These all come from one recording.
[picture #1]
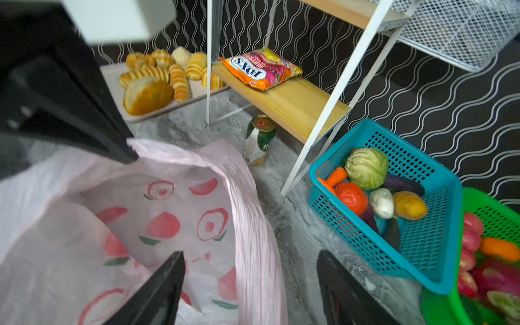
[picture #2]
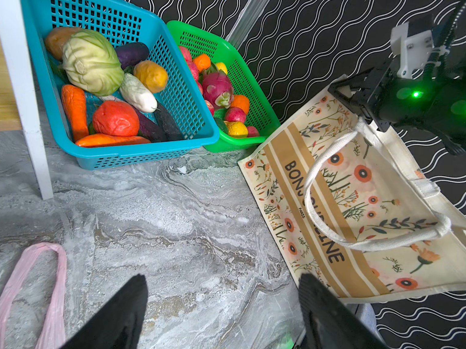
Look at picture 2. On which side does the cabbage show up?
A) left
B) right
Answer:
A)
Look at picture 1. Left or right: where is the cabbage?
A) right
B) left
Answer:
A)
